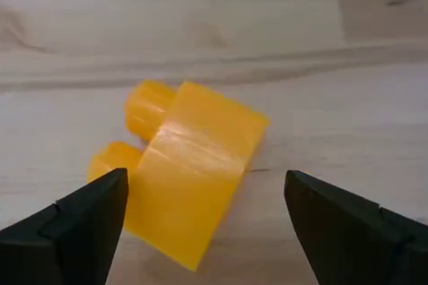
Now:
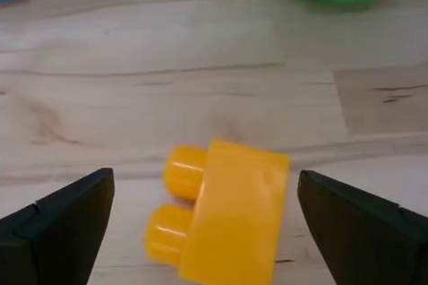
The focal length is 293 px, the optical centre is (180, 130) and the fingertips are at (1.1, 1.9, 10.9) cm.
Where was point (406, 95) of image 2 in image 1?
out of view
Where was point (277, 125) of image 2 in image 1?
[265, 31]
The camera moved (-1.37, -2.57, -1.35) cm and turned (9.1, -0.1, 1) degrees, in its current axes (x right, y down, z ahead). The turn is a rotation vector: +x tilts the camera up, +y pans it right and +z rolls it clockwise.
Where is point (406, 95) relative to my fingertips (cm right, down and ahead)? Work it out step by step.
Match in image 1: out of view, so can't triangulate
Depth by eye ≈ 17.4 cm
Right of the camera ≈ 13.6 cm
Down from the camera ≈ -2.1 cm
Offset = (right, down, depth) - fingertips = (13.6, -2.1, 17.4) - (1.1, 1.9, 10.9) = (12.5, -4.0, 6.5) cm
Between the fingers? no
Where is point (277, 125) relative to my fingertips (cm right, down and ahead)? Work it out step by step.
Match in image 1: (265, 31)
Lens distortion: small
Without the rotation = (265, 31) rotated by (-9.1, 0.1, -1) degrees = (261, 79)
Parallax in y = 79 - 125 = -46 px
Pixels from centre = 79 - 130 = -51 px
Depth = (focal length × move down - pixels from centre × move ahead) / parallax = (293 × (-2.57) - (-51) × (-1.35)) / (-46) = (-753.01 - 68.85) / (-46) = -821.86 / (-46) = 17.9 cm
Right of the camera = (x - centre x) × depth / focal length = (277 - 180) × 17.9 / 293 = 5.9 cm
Down from the camera = (y - centre y) × depth / focal length = (125 - 130) × 17.9 / 293 = -0.3 cm
Offset = (right, down, depth) - fingertips = (5.9, -0.3, 17.9) - (1.1, 1.9, 10.9) = (4.8, -2.2, 7.0) cm
Between the fingers? no
